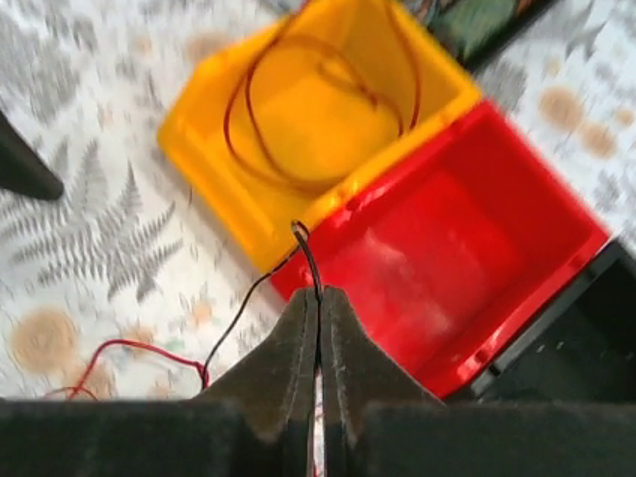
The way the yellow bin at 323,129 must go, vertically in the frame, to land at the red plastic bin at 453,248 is down.
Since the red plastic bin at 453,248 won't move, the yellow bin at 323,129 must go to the right in the image to meet it.
